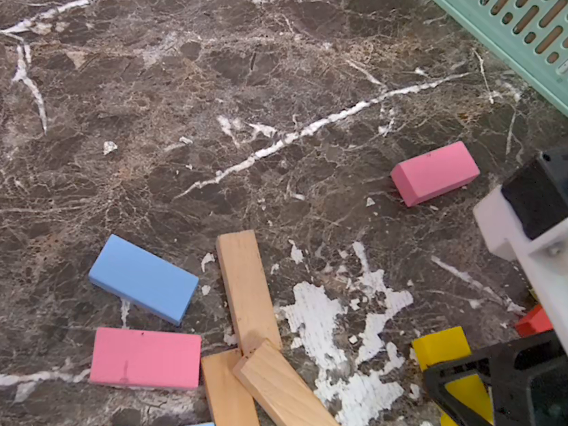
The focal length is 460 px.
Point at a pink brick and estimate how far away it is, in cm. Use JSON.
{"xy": [135, 356], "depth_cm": 26.2}
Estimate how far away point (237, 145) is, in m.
0.334
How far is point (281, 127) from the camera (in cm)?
34.6
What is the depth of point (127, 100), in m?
0.332
